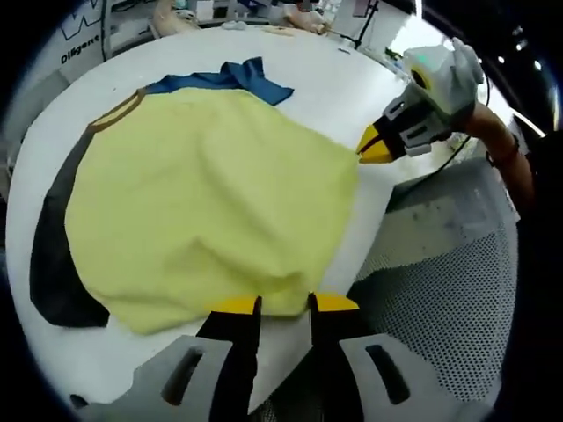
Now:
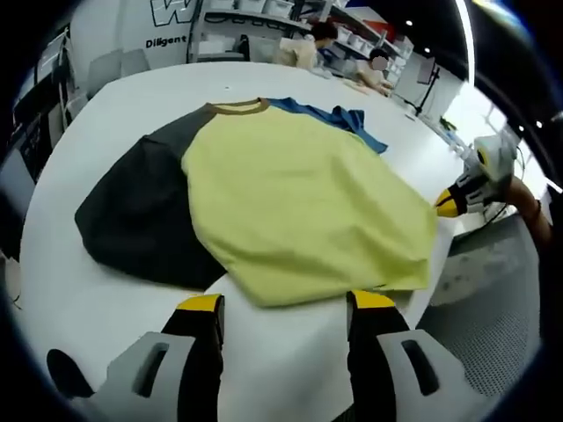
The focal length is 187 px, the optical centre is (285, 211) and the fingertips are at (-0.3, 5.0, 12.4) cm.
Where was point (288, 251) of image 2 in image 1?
[136, 287]
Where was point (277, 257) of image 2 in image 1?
[131, 294]
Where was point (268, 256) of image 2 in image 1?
[124, 294]
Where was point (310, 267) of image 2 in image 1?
[160, 298]
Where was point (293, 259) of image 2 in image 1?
[143, 293]
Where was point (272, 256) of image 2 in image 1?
[126, 294]
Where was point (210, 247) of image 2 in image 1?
[91, 293]
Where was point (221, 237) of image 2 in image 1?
[93, 284]
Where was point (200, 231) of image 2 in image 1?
[82, 282]
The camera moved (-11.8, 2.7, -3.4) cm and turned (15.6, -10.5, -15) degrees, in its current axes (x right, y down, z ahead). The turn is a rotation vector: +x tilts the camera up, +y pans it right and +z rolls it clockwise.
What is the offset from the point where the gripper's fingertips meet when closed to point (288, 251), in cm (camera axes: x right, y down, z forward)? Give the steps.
In image 1: (136, 287)
Lens distortion: too large to triangulate
Estimated depth ≈ 14.7 cm
Right of the camera ≈ 0.2 cm
Down from the camera ≈ 3.3 cm
From the fingertips = (right, down, depth) - fingertips = (0.2, 3.3, 14.7) - (-0.3, 5.0, 12.4) = (0.5, -1.7, 2.3) cm
Between the fingers? no
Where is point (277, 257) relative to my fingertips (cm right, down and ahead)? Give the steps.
In image 1: (131, 294)
Lens distortion: too large to triangulate
Estimated depth ≈ 14.0 cm
Right of the camera = (x - centre x) * depth / focal length = (277 - 285) * 14.0 / 187 = -0.6 cm
Down from the camera = (y - centre y) * depth / focal length = (257 - 211) * 14.0 / 187 = 3.4 cm
From the fingertips = (right, down, depth) - fingertips = (-0.6, 3.4, 14.0) - (-0.3, 5.0, 12.4) = (-0.3, -1.6, 1.6) cm
Between the fingers? no
